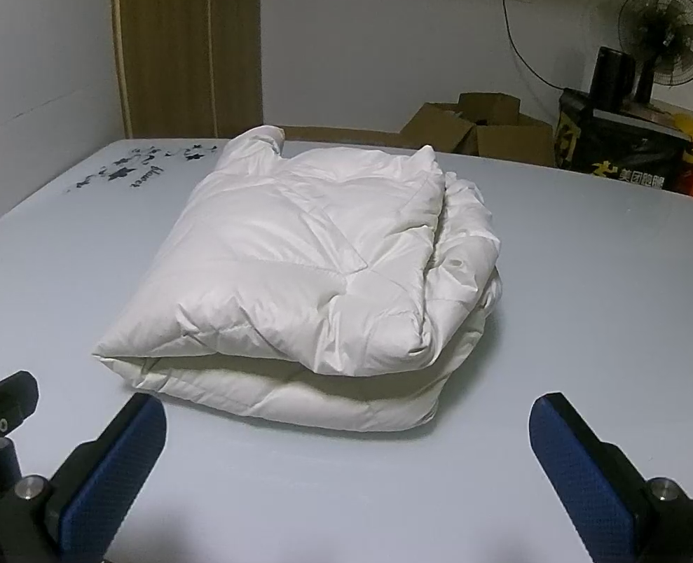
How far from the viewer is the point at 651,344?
381 mm

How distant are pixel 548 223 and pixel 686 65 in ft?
4.963

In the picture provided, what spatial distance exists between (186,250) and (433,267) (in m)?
0.181

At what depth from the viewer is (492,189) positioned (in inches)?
26.76

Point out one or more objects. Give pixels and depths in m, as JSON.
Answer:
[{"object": "fan", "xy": [663, 35], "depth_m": 1.177}, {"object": "black bag", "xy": [625, 154], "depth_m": 1.410}]

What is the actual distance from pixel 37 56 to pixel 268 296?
0.810m

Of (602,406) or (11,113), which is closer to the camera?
(602,406)

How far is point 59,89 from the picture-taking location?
70.8 cm

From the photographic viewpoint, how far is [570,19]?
1494mm

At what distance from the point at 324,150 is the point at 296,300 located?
0.802 ft

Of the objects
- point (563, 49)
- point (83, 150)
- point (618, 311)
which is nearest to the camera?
point (618, 311)

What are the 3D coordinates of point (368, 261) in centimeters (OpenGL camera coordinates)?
(1.6, 1.4, -30.7)

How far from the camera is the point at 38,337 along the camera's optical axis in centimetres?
37.9

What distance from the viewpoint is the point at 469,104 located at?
1636 millimetres

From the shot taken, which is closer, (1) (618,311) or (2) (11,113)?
(1) (618,311)

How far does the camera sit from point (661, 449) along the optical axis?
276mm

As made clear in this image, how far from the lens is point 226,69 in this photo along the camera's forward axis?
151.9 centimetres

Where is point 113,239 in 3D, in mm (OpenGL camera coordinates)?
(-328, 58, -542)
